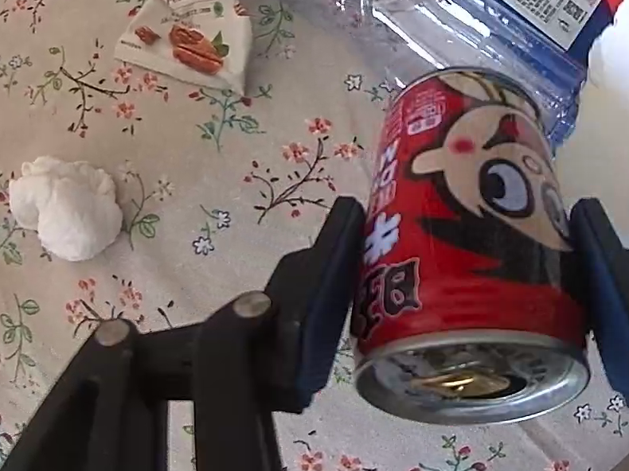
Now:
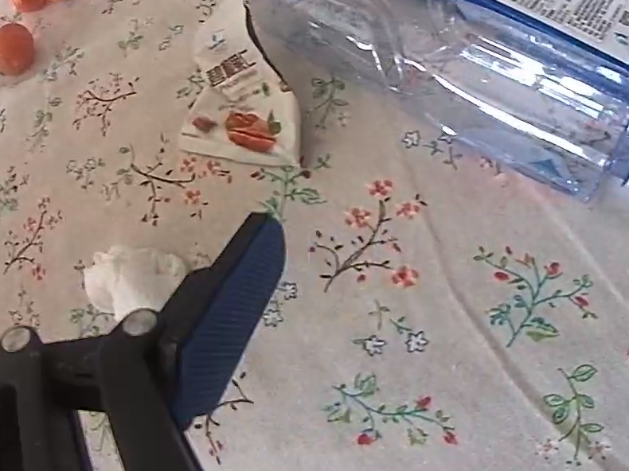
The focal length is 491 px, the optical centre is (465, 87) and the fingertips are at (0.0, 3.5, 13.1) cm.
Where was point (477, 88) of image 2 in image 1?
[430, 45]
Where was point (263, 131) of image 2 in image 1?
[209, 51]
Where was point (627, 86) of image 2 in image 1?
[562, 70]
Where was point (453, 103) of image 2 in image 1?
[404, 54]
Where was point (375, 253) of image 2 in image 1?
[310, 190]
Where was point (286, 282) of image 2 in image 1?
[219, 209]
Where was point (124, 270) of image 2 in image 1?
[59, 187]
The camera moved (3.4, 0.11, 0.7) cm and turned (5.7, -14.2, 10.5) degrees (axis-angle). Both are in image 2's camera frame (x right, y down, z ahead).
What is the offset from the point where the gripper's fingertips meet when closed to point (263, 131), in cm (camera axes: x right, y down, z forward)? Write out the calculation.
Match in image 1: (209, 51)
Lens distortion: too large to triangulate
Depth by eye: about 22.7 cm
Right of the camera: about -10.0 cm
Down from the camera: about 2.2 cm
Offset = (right, down, depth) - fingertips = (-10.0, 2.2, 22.7) - (0.0, 3.5, 13.1) = (-10.0, -1.3, 9.6) cm
If I closed now, would that point be between the fingertips? no
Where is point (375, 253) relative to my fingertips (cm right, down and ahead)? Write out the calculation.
Match in image 1: (310, 190)
Lens distortion: small
Without the rotation = (310, 190) rotated by (-5.7, 14.2, -10.5) degrees = (459, 252)
Disparity in x = 459 - 375 = 84 px
Pixels from centre = 459 - 465 = -6 px
Depth = (focal length * move right - pixels from centre * move ahead) / disparity = (491 * 3.4 - (-6) * 0.7) / 84 = (1669.4 - (-4.2)) / 84 = 1673.6 / 84 = 19.9 cm
Right of the camera: about -3.9 cm
Down from the camera: about 7.1 cm
Offset = (right, down, depth) - fingertips = (-3.9, 7.1, 19.9) - (0.0, 3.5, 13.1) = (-3.9, 3.6, 6.8) cm
If I closed now, would that point be between the fingertips? no
